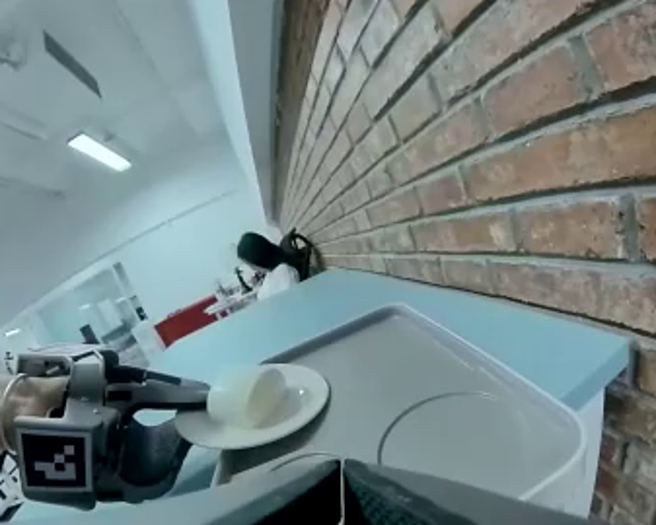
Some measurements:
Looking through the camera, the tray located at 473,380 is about 193 mm away.
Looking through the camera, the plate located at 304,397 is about 263 mm away.
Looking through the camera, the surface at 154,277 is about 4161 mm away.
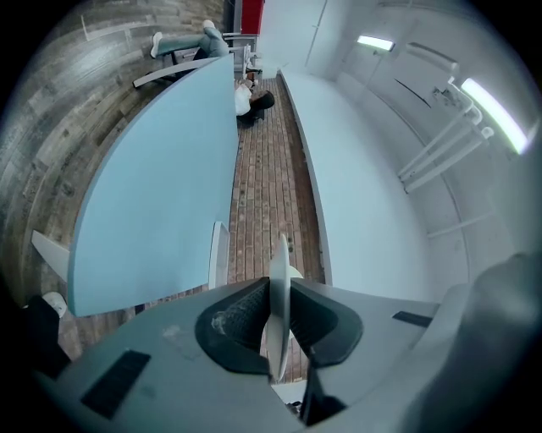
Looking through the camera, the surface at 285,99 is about 1736 mm away.
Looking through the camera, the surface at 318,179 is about 994 mm away.
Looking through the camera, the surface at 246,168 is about 1093 mm away.
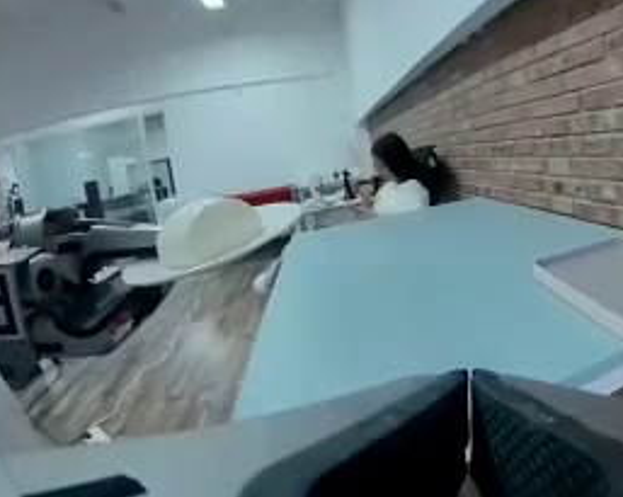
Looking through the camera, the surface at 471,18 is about 969 mm away.
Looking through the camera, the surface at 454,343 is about 478 mm away.
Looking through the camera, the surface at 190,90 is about 4442 mm away.
